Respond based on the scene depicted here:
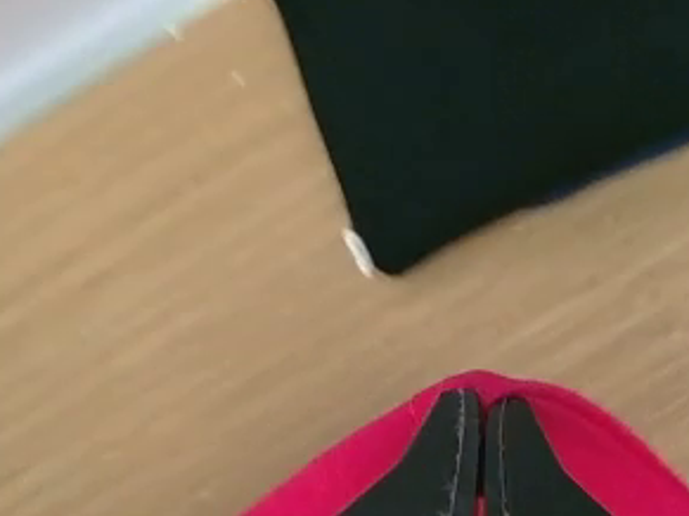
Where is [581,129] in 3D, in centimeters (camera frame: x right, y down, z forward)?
(11.2, -6.1, 43.1)

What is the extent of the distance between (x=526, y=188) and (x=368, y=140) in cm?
8.7

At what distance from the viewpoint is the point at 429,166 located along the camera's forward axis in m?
0.463

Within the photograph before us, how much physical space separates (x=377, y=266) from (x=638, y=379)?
0.470 feet

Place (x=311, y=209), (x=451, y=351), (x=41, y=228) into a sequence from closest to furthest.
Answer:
(x=451, y=351)
(x=311, y=209)
(x=41, y=228)

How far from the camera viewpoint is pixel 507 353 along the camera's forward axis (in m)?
0.461

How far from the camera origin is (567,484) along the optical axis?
0.331 ft

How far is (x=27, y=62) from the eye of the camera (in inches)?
23.72

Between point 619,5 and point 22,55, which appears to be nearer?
point 619,5

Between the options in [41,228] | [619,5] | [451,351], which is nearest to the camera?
[619,5]

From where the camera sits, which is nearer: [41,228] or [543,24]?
[543,24]

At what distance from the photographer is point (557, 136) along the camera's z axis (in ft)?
1.429

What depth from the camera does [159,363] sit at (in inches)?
20.77

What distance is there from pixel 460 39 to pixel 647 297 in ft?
0.526

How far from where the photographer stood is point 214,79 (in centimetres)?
57.0

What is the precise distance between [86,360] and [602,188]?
30.0 centimetres

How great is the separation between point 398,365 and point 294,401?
59 millimetres

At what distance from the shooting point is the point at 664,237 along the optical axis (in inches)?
17.75

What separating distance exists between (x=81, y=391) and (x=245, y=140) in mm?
167

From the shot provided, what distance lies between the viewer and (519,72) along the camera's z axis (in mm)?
451

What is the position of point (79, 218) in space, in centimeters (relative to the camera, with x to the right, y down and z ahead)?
(-15.1, -2.2, 57.3)

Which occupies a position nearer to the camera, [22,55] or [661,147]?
[661,147]

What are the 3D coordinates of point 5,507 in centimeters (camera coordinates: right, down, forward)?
(-18.2, 13.7, 53.3)
